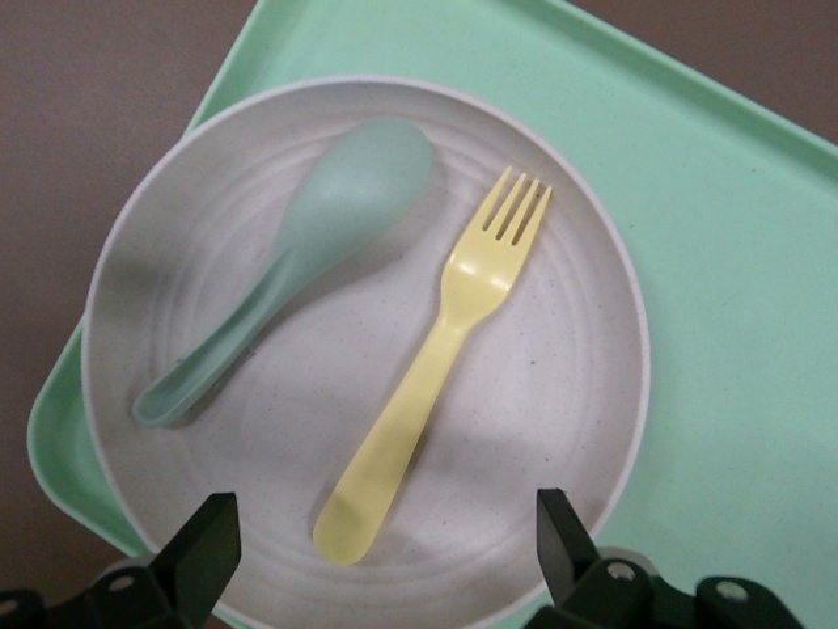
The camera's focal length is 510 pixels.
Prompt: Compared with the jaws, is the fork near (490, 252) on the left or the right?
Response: right

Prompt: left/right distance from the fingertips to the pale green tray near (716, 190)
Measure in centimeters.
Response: right: 12.4 cm

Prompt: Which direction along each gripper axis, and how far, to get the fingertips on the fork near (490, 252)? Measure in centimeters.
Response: right: 3.7 cm, up: 8.0 cm, forward: 3.5 cm

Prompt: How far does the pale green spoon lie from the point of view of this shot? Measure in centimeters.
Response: around 17.4 cm

